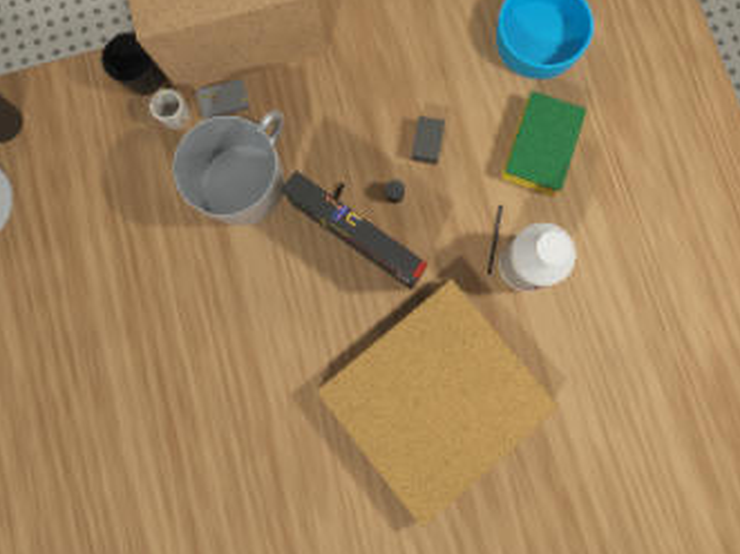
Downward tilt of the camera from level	85 degrees
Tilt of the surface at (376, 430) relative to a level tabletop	0 degrees
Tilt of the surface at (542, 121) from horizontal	0 degrees
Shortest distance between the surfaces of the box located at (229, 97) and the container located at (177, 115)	1.3 cm
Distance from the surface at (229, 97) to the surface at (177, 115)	6.1 cm
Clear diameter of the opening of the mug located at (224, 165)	9.7 cm
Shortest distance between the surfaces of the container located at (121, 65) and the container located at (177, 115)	1.4 cm
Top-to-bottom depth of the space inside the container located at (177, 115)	2.9 cm
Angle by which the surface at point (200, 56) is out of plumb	0 degrees
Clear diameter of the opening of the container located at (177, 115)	2.8 cm
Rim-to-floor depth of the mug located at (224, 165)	8.4 cm
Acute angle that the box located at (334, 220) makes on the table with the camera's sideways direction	36 degrees
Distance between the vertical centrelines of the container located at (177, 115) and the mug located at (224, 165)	11.3 cm
